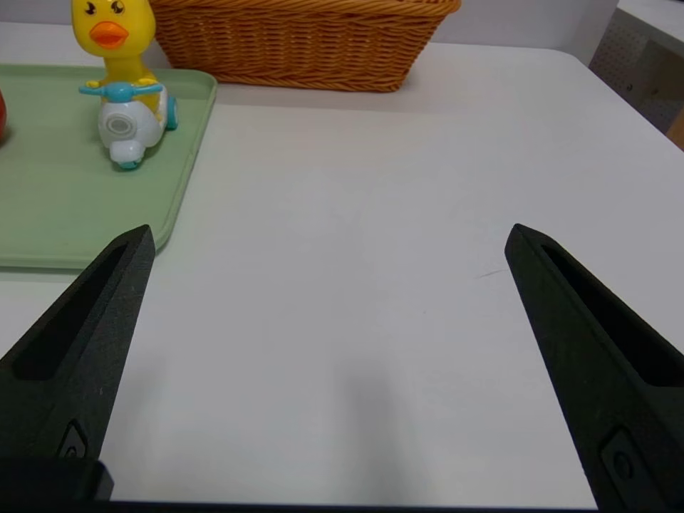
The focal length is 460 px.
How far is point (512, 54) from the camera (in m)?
0.541
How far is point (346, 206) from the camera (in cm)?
31.3
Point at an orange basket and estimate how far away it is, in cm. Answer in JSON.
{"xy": [343, 45], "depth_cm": 40.6}
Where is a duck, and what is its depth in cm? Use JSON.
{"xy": [112, 22], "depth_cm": 28.1}
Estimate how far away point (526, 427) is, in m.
0.199
